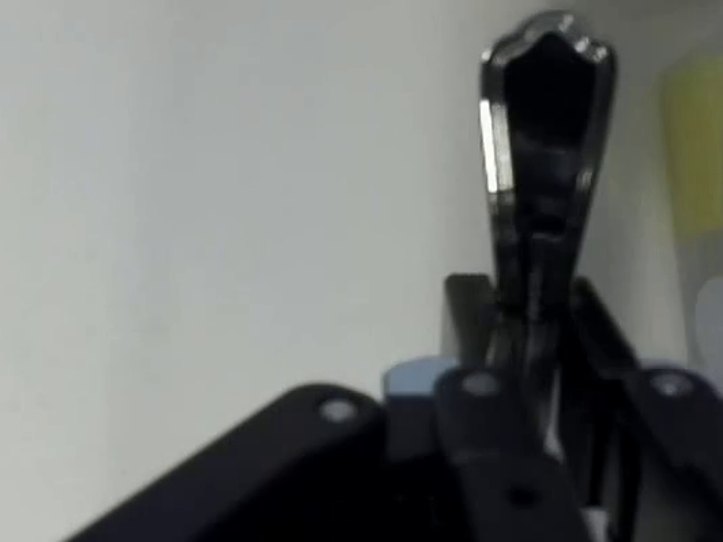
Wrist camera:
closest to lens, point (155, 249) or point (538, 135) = point (538, 135)
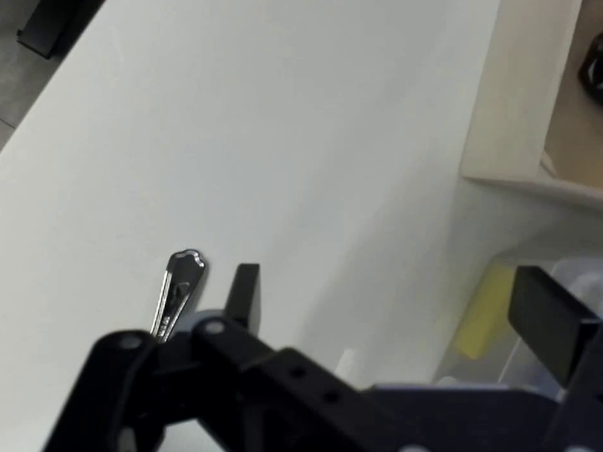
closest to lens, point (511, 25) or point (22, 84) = point (511, 25)
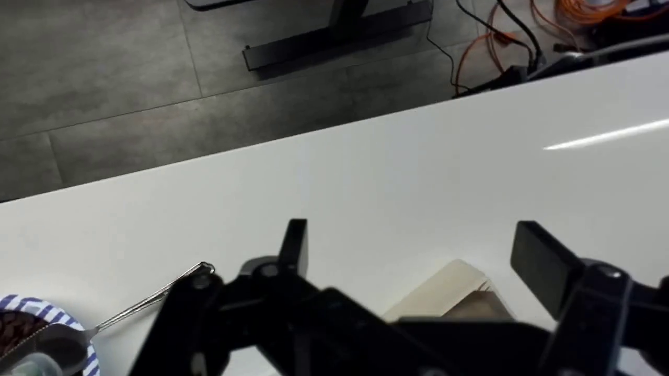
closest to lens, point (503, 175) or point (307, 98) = point (503, 175)
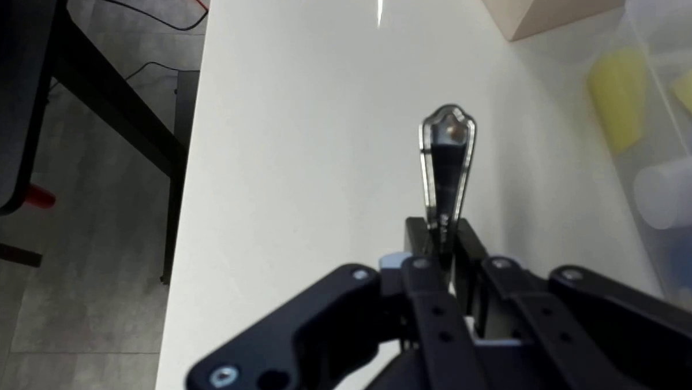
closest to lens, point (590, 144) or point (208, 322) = point (208, 322)
